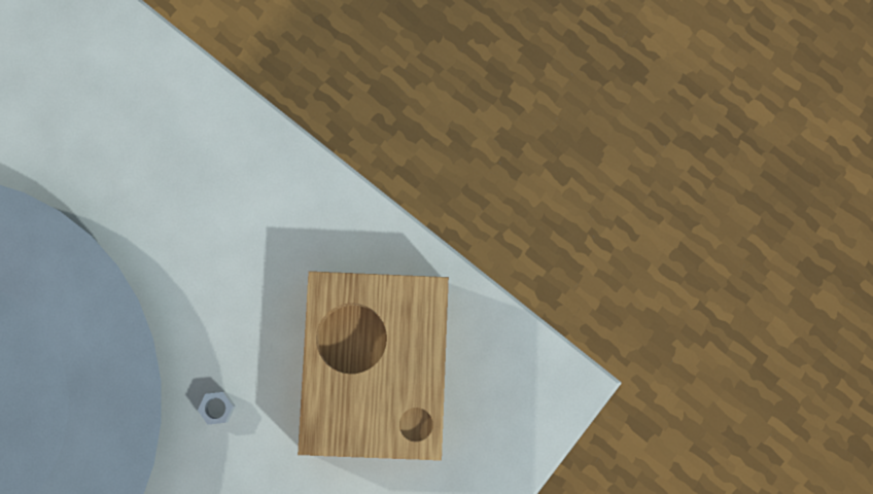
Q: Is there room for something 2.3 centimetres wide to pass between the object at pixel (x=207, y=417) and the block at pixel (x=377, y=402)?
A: yes
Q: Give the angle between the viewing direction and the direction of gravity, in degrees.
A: 8
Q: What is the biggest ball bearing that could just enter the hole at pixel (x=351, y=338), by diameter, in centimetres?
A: 3.6
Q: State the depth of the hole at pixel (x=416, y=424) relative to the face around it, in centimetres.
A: 0.6
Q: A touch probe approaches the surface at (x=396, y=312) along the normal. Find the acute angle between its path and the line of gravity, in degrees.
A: 0
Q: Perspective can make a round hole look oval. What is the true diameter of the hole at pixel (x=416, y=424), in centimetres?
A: 1.7
